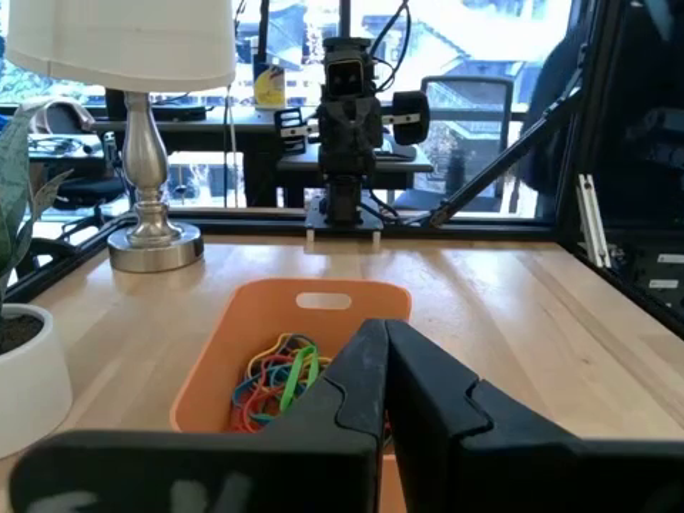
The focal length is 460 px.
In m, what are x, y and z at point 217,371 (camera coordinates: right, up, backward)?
(-0.084, -0.078, -0.309)

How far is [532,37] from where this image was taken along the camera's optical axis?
9.070 ft

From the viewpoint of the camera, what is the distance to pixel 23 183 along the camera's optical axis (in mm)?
313

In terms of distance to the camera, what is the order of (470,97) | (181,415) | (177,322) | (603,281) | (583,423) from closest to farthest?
(181,415) < (583,423) < (177,322) < (603,281) < (470,97)

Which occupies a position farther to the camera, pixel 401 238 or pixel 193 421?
pixel 401 238

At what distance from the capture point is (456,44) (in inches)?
107.51

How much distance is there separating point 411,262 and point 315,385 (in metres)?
0.598

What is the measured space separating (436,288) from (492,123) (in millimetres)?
1553

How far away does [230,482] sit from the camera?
1.38 inches

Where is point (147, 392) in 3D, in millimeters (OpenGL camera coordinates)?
(-160, -112, -372)

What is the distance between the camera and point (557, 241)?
0.751 metres

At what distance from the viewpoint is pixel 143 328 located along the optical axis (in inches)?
18.44

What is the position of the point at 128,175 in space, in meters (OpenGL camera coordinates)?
(-0.287, 0.108, -0.613)

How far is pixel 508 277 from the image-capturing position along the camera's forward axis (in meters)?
0.618

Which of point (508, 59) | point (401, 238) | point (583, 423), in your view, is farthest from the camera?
point (508, 59)

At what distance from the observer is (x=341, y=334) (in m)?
0.408

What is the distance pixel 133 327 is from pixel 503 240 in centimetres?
57.4

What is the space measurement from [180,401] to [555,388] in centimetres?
30.9

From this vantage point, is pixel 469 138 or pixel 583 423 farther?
pixel 469 138

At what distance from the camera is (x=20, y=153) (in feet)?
1.045

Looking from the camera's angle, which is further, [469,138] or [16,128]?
[469,138]

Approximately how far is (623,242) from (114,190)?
1.921m

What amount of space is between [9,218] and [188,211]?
0.522 metres
